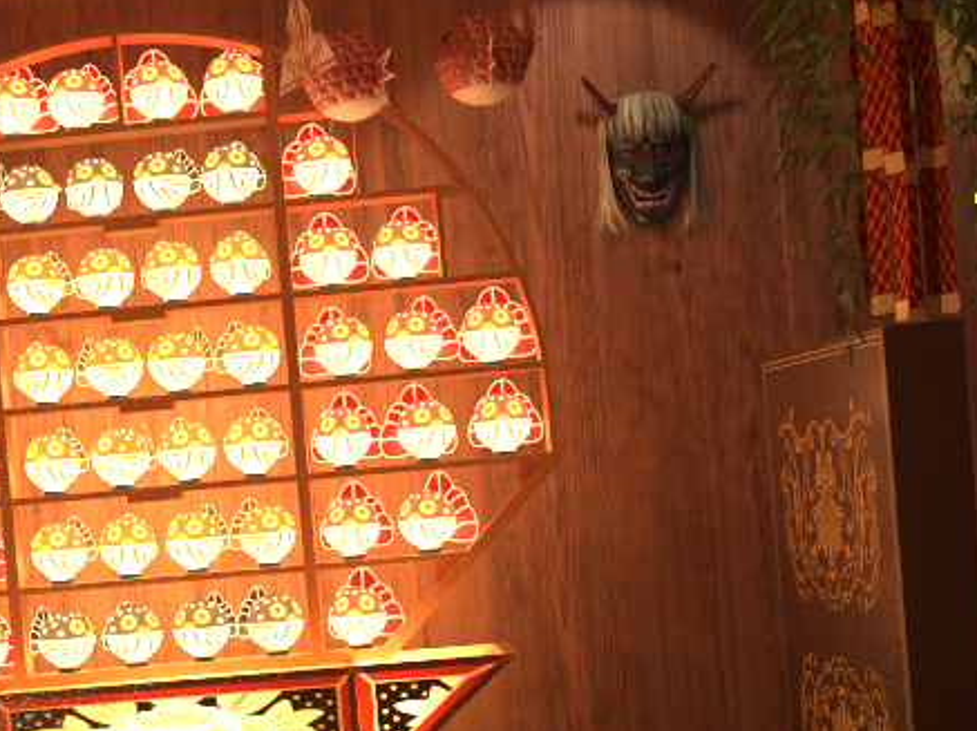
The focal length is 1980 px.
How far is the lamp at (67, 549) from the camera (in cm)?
489.5
